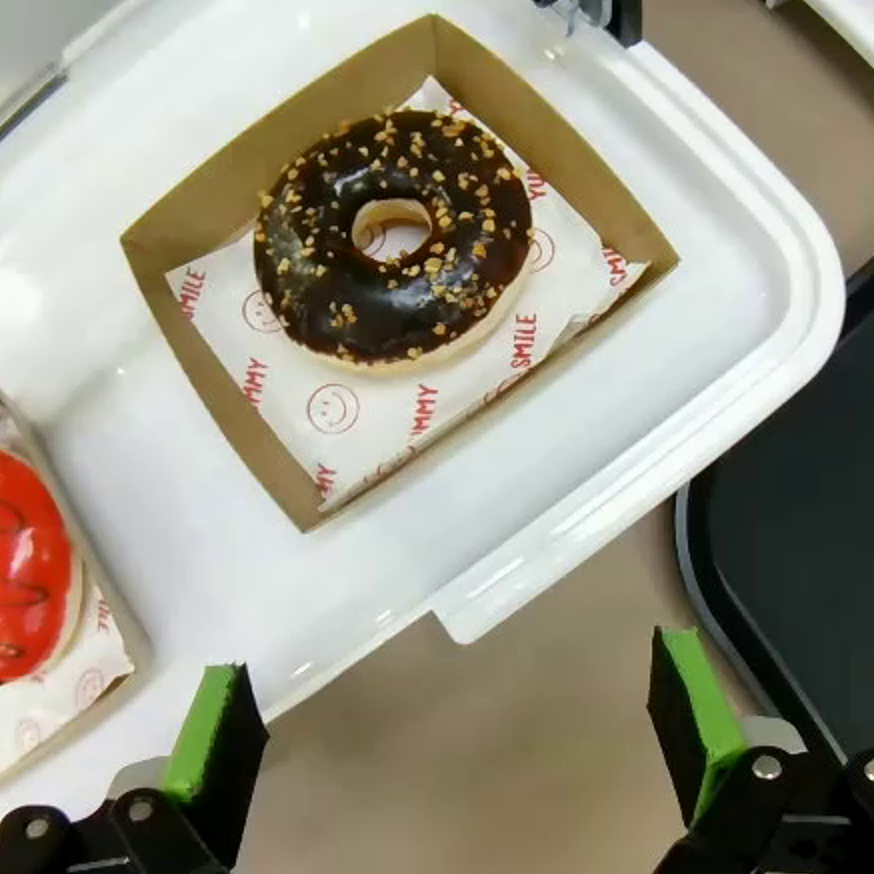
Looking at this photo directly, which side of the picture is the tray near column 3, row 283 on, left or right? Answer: Left
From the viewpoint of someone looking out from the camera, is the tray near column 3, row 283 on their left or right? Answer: Left
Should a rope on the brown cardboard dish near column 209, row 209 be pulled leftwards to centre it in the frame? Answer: No
